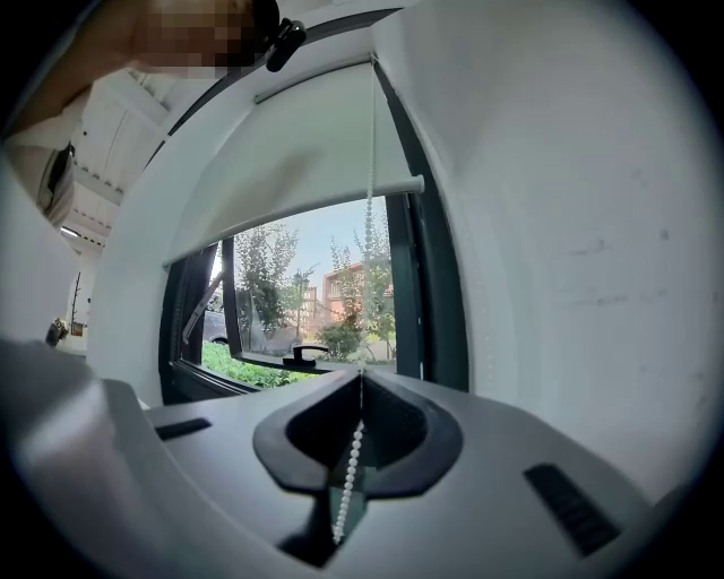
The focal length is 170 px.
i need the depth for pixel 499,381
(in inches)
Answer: 4.0 in
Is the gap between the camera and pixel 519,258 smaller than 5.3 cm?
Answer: no
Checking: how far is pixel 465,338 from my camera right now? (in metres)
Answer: 0.165 m
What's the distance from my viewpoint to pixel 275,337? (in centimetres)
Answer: 53.4 cm
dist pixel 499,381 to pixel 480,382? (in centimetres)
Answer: 3.6 cm
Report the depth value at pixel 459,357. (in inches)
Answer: 6.3 in
